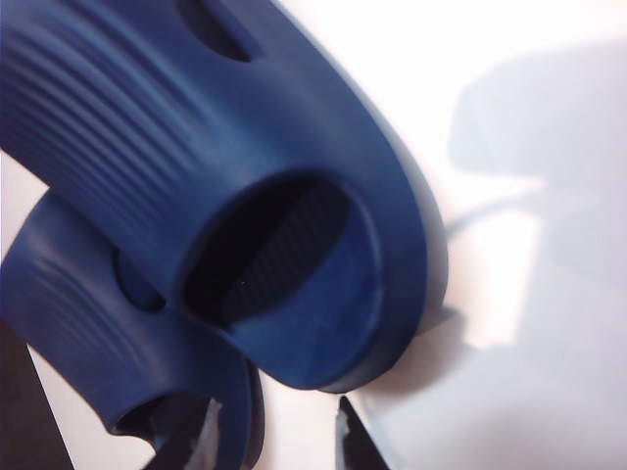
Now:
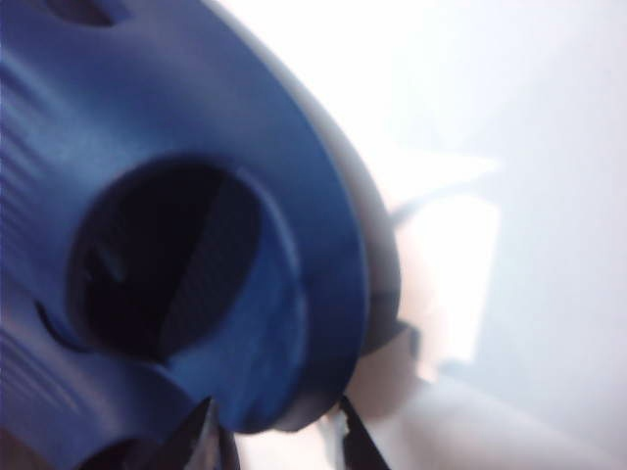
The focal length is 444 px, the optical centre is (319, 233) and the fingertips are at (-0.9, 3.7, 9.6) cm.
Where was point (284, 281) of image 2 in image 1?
[364, 273]
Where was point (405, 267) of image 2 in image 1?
[455, 266]
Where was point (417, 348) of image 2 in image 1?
[462, 331]
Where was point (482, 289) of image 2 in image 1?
[522, 288]
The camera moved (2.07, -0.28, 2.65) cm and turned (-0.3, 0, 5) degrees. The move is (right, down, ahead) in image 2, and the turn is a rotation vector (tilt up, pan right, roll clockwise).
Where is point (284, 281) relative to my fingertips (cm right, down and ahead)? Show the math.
Match in image 1: (364, 273)
Lens distortion: small
With the camera's turn undone = (364, 273) rotated by (0.3, 0, -5) degrees = (367, 267)
Shift in x = 367 - 284 = 83 px
Pixels from centre = 367 - 319 = 48 px
Depth = (focal length × move right - pixels from centre × move ahead) / shift = (444 × 2.07 - 48 × 2.65) / 83 = (919.08 - 127.2) / 83 = 791.88 / 83 = 9.5 cm
Right of the camera = (x - centre x) × depth / focal length = (284 - 319) × 9.5 / 444 = -0.7 cm
Down from the camera = (y - centre y) × depth / focal length = (281 - 233) × 9.5 / 444 = 1.0 cm
Offset = (right, down, depth) - fingertips = (-0.7, 1.0, 9.5) - (-0.9, 3.7, 9.6) = (0.2, -2.7, -0.1) cm
Would closing now pinch that exact spot? no
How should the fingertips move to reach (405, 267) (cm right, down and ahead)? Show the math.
Match in image 1: (455, 266)
Lens distortion: small
With the camera's turn undone = (455, 266) rotated by (0.3, 0, -5) degrees = (457, 252)
Shift in x = 457 - 405 = 52 px
Pixels from centre = 457 - 319 = 138 px
Depth = (focal length × move right - pixels from centre × move ahead) / shift = (444 × 2.07 - 138 × 2.65) / 52 = (919.08 - 365.7) / 52 = 553.38 / 52 = 10.6 cm
Right of the camera = (x - centre x) × depth / focal length = (405 - 319) × 10.6 / 444 = 2.1 cm
Down from the camera = (y - centre y) × depth / focal length = (267 - 233) × 10.6 / 444 = 0.8 cm
Offset = (right, down, depth) - fingertips = (2.1, 0.8, 10.6) - (-0.9, 3.7, 9.6) = (3.0, -2.9, 1.0) cm
Would closing now pinch that exact spot? no
